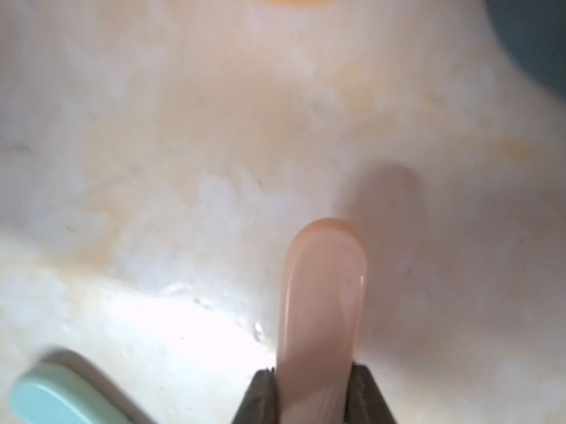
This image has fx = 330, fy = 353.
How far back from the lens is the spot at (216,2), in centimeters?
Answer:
~11.1 cm
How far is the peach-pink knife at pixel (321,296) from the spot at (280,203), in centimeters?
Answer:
~3.9 cm
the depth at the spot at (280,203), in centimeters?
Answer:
~11.7 cm
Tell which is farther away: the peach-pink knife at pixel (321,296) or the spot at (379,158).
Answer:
the spot at (379,158)
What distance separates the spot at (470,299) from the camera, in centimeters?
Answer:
~11.4 cm
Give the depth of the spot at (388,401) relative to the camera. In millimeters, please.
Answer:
~121 mm
